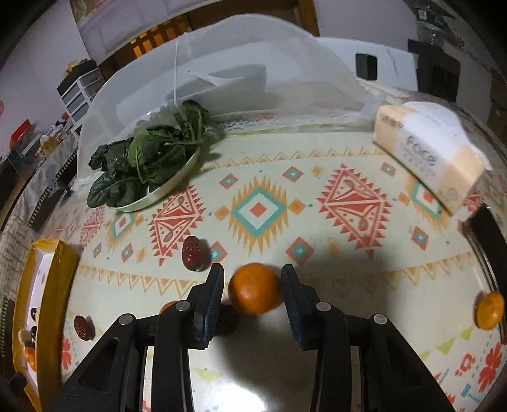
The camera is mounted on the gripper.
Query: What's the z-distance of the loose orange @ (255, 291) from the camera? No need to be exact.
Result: From where the picture was taken, the loose orange @ (255, 291) is about 11 centimeters away.
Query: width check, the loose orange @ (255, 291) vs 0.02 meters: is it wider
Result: Yes
